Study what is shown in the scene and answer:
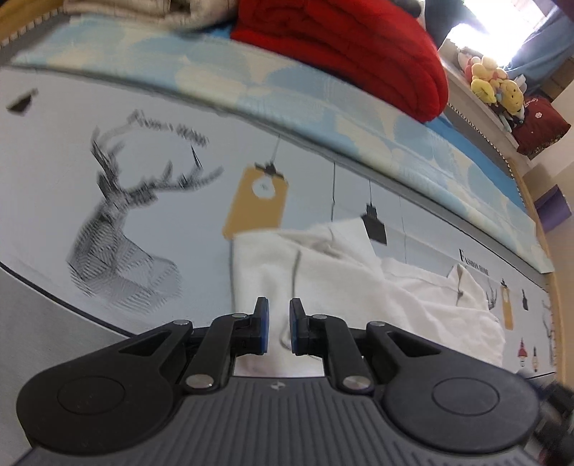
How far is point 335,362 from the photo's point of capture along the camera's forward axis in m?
0.070

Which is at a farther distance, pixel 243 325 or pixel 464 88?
pixel 464 88

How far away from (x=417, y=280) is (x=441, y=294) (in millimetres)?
64

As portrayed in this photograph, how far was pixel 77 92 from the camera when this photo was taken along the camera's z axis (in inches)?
11.43

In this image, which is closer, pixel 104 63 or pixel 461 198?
pixel 104 63

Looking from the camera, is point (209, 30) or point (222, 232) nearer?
point (222, 232)

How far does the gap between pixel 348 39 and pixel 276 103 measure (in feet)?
0.864

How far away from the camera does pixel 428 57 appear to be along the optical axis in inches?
17.18

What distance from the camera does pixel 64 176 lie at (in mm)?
237

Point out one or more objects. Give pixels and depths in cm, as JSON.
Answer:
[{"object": "white garment", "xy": [362, 287], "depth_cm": 28.7}, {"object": "red blanket", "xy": [355, 50], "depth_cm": 48.4}, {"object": "printed grey cloth", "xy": [118, 151], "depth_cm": 28.0}]

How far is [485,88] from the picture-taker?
815 millimetres

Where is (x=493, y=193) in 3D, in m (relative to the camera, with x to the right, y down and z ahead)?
(0.720, -0.155, 0.681)

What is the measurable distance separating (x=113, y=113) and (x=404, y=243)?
48.9 cm

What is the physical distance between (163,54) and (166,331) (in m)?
0.536

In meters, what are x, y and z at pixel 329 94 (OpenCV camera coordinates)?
(0.104, -0.308, 0.504)

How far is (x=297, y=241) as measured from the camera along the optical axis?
0.967 feet

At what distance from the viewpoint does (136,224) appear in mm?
254

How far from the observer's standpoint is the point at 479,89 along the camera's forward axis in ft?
2.733
